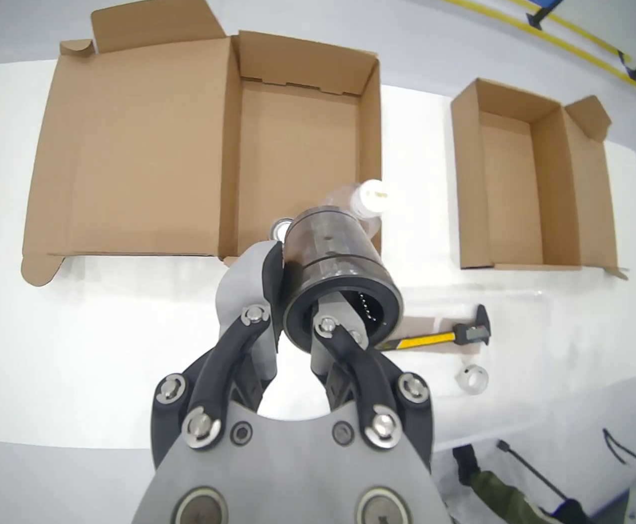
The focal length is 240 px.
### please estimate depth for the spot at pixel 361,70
It's roughly 36.7 centimeters from the lens.

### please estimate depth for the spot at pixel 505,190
It's roughly 47.5 centimeters from the lens.

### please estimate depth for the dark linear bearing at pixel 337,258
It's roughly 11.1 centimeters from the lens.

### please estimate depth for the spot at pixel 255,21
It's roughly 123.1 centimeters from the lens.

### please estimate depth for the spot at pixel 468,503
It's roughly 120.1 centimeters from the lens.

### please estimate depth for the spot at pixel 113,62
It's roughly 29.6 centimeters from the lens.

